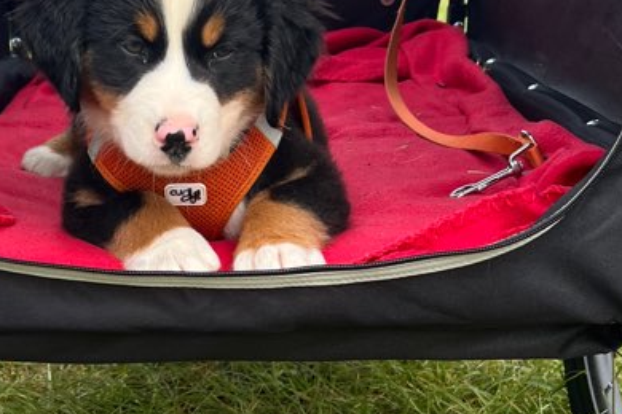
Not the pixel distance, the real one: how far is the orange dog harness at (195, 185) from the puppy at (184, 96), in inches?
3.0 in

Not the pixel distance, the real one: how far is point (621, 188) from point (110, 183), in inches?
16.3 in

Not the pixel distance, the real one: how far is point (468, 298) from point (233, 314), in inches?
6.0 in

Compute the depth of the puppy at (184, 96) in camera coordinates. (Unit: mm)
1174 mm

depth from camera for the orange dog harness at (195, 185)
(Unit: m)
1.220 m

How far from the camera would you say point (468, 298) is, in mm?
1028 mm

